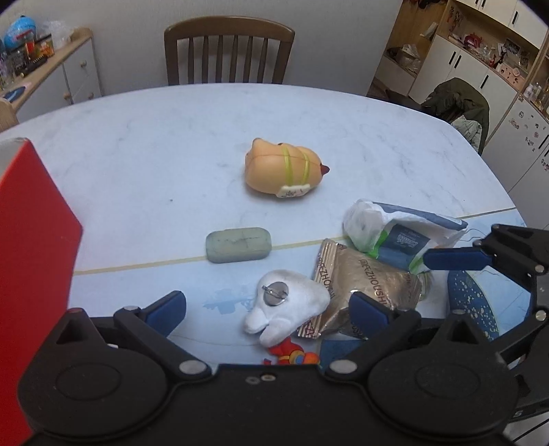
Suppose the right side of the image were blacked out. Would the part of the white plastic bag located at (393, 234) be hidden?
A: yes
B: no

A: yes

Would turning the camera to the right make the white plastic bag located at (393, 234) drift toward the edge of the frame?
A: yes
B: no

B: no

